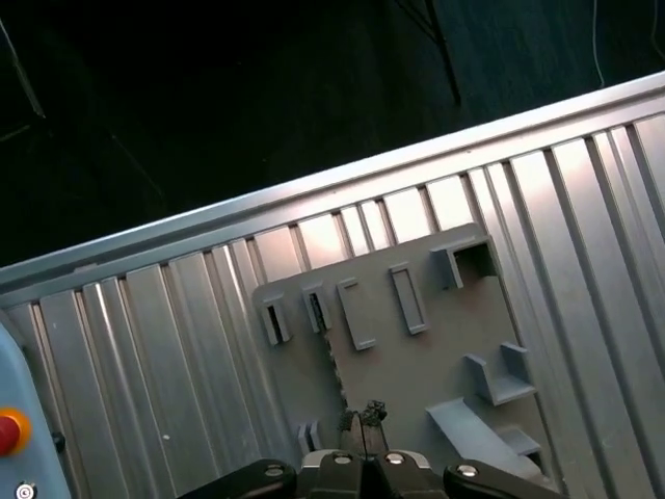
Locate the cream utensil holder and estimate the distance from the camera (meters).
This image doesn't seem to have a cream utensil holder in it.
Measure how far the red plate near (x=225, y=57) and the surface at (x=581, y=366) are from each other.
I can't spot any red plate.
